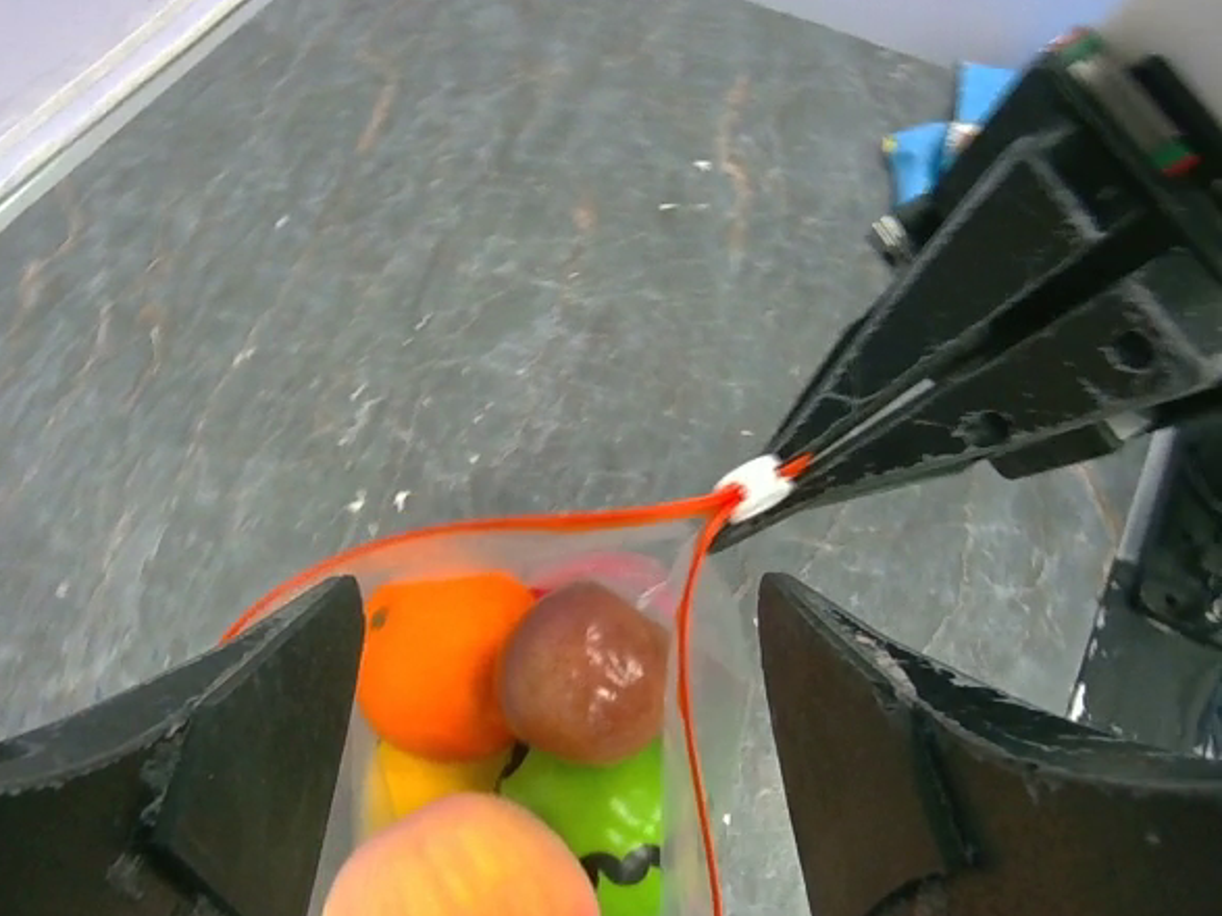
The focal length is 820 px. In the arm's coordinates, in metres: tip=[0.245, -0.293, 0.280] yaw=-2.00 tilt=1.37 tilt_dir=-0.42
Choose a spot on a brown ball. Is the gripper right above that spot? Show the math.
Brown ball: pixel (583, 671)
Going straight down, the gripper lands at: (578, 719)
Gap right in the picture ~ 0.001 m
Gap up in the picture ~ 0.014 m
Picture right, in the arm's axes = (cos(yaw), sin(yaw)) = (cos(-2.00), sin(-2.00)) = (-0.416, -0.909)
Picture up, in the arm's axes = (-sin(yaw), cos(yaw)) = (0.909, -0.416)
Move = gap right * picture right + gap up * picture up = 0.001 * (-0.416, -0.909) + 0.014 * (0.909, -0.416) = (0.012, -0.007) m
Target = tip + move = (0.245, -0.293) + (0.012, -0.007) = (0.257, -0.300) m
Length of the move = sqrt(0.012**2 + (-0.007)**2) = 0.014 m
Lined up (within 0.02 m)? 0.014 < 0.02, so yes
